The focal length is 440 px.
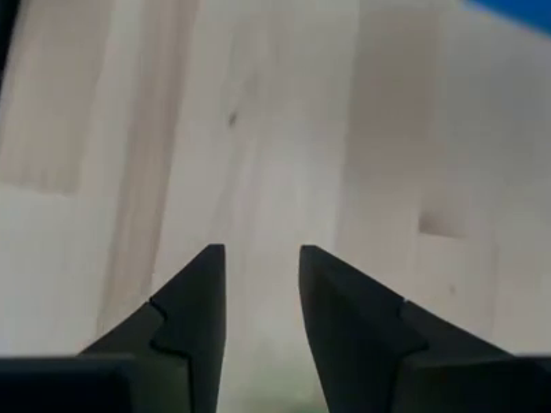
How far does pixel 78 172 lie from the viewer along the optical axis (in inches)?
8.86

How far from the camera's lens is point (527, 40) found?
0.908 feet

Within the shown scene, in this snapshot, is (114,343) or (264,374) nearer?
(114,343)

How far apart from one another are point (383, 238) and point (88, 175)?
6.45 inches

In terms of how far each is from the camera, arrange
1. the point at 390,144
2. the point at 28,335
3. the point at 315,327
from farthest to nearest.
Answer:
the point at 390,144, the point at 28,335, the point at 315,327

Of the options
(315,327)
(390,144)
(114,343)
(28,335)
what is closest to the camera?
(114,343)

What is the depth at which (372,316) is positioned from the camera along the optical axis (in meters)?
0.07

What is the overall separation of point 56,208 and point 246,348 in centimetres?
12.4

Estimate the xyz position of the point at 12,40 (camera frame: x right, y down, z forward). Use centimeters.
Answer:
(-14.4, -9.1, 22.4)

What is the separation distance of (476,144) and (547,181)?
47mm

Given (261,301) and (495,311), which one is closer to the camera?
(261,301)

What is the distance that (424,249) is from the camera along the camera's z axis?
0.26 metres

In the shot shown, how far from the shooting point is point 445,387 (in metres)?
0.05

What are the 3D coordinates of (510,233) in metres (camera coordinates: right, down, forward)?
(0.132, 0.015, 0.266)

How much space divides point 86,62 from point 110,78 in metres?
0.02

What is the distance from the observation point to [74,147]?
226 mm

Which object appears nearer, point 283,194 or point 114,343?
point 114,343

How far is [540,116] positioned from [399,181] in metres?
0.10

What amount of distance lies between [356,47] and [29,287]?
22.2 cm

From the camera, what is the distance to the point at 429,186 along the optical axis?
25.9cm

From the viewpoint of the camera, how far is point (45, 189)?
8.72 inches

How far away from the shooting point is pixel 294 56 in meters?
0.25

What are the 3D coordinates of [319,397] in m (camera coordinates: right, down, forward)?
(0.022, 0.100, 0.241)
